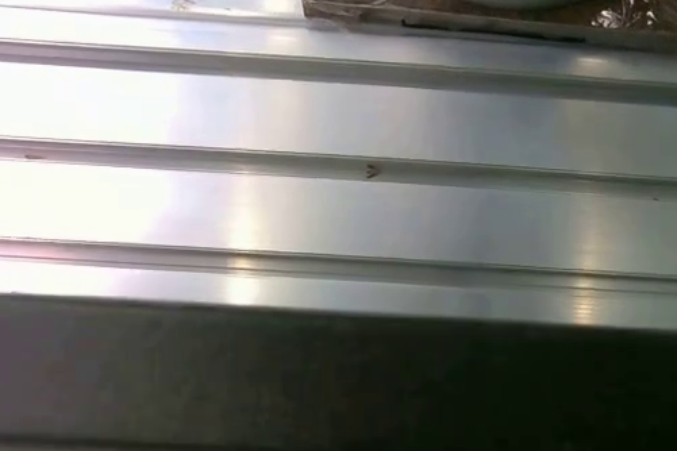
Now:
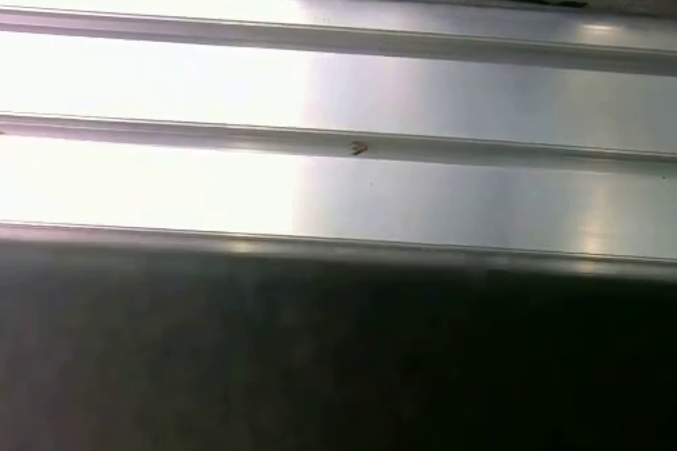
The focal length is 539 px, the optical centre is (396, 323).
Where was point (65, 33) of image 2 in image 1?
[98, 65]
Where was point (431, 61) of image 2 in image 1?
[438, 91]
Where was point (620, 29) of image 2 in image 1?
[617, 62]
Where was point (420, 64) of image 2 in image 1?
[428, 94]
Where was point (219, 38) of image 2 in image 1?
[240, 69]
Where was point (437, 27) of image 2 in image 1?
[444, 60]
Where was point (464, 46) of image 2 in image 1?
[469, 77]
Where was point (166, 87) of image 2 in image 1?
[191, 114]
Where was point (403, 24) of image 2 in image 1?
[413, 58]
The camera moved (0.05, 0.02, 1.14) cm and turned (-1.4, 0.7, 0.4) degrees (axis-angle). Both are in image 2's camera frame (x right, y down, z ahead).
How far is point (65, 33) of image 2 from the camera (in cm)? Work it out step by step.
Match in image 1: (98, 65)
Lens distortion: small
With the camera's turn undone = (98, 65) rotated by (1.4, -0.7, -0.4) degrees = (84, 49)
Shift in x = 84 - 65 = 19 px
Pixels from centre = 84 - 396 = -312 px
Depth = (focal length * move right - pixels from centre * move ahead) / shift = (539 * 0.05 - (-312) * 1.14) / 19 = (26.95 - (-355.68)) / 19 = 382.63 / 19 = 20.1 cm
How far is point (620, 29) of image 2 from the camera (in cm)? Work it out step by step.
Match in image 1: (617, 62)
Lens distortion: small
With the camera's turn undone = (617, 62) rotated by (1.4, -0.7, -0.4) degrees = (610, 45)
Shift in y = 45 - 29 = 16 px
Pixels from centre = 45 - 323 = -278 px
Depth = (focal length * move down - pixels from centre * move ahead) / shift = (539 * 0.02 - (-278) * 1.14) / 16 = (10.78 - (-316.92)) / 16 = 327.7 / 16 = 20.5 cm
